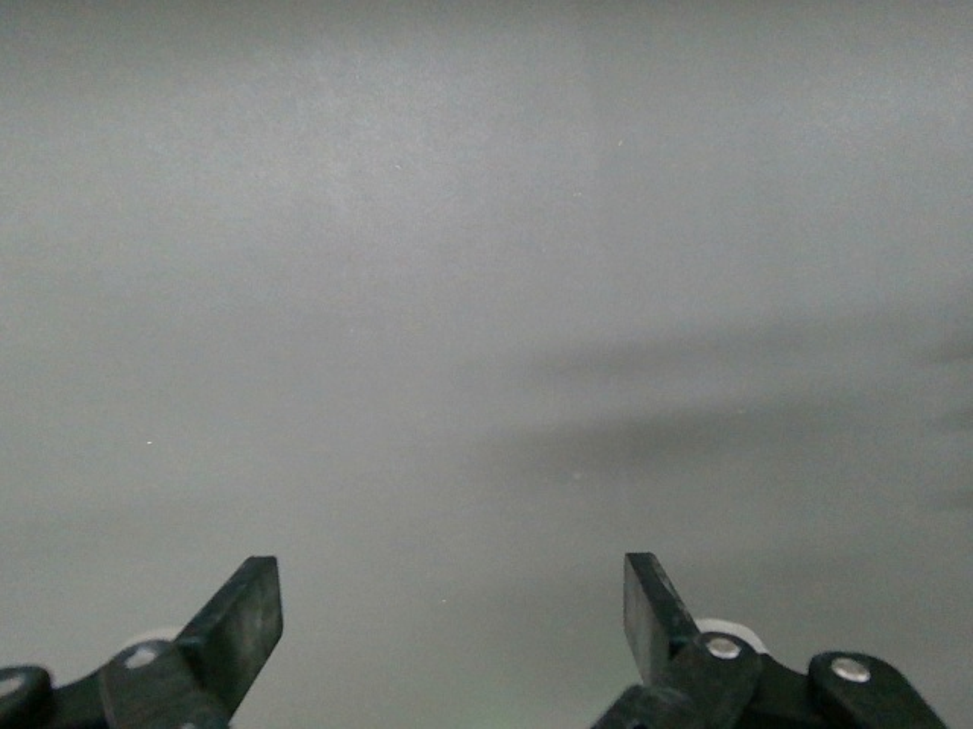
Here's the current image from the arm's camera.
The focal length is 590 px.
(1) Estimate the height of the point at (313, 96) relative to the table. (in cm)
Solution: 0.0
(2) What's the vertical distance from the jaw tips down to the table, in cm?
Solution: 36.4
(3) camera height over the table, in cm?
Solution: 50.9
